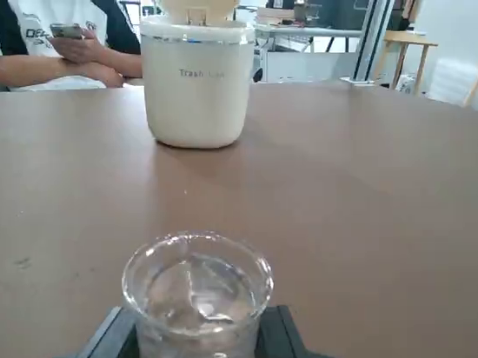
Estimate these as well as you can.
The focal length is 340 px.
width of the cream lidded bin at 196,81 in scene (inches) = 4.9
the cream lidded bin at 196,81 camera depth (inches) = 14.3
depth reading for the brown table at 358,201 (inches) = 13.2
